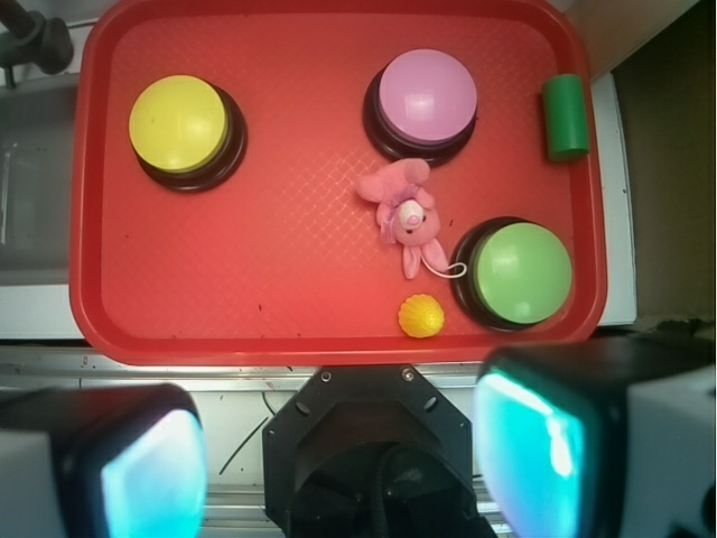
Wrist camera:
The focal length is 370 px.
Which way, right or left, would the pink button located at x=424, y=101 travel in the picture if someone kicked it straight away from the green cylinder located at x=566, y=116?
left
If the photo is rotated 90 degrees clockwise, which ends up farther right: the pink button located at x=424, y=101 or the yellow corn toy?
the pink button
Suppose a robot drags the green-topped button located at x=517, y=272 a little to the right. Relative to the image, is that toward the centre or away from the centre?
away from the centre
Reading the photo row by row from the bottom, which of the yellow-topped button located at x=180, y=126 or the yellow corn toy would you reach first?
the yellow corn toy
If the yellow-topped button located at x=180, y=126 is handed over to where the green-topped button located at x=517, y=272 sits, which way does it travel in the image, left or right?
right
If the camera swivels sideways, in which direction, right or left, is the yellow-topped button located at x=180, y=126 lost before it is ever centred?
right
